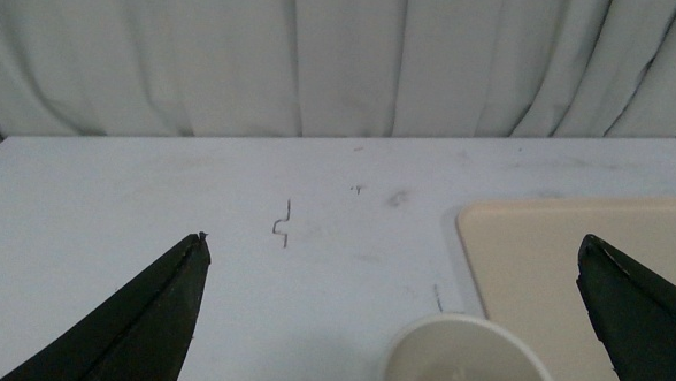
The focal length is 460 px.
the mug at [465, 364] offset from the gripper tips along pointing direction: 10.3 centimeters
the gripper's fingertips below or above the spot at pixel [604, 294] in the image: above
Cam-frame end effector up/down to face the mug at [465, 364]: down
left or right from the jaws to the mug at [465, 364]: right
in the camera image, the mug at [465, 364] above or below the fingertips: below
